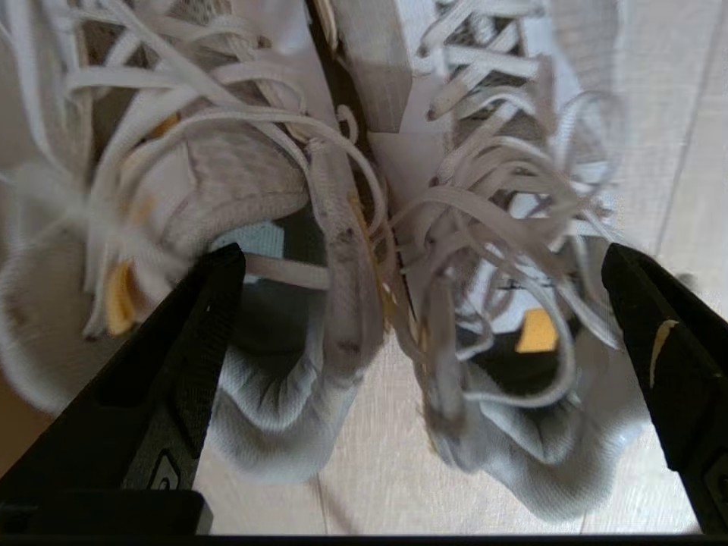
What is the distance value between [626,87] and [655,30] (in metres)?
0.025

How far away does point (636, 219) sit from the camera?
0.251 metres

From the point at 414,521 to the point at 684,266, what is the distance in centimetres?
25.9

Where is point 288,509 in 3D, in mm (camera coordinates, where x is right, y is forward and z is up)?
(-54, 353, -171)

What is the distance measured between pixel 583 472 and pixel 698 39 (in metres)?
0.195

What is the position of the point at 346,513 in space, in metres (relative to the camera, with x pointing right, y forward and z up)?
(-0.013, 0.358, -0.177)

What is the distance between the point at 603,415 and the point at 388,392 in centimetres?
15.0

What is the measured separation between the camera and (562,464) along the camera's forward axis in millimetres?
177

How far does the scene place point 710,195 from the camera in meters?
0.245

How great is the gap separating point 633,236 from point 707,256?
0.158 feet

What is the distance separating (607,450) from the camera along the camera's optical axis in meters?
0.171

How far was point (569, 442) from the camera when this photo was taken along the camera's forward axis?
0.590ft

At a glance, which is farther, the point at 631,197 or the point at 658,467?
the point at 658,467

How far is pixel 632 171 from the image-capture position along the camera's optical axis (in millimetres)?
238

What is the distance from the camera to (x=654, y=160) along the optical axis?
0.236 m

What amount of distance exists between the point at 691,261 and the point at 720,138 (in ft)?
0.225

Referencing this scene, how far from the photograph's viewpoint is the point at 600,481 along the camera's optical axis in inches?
6.68

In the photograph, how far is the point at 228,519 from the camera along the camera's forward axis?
1.160 feet

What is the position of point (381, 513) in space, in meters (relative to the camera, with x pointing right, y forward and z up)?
(0.014, 0.360, -0.179)
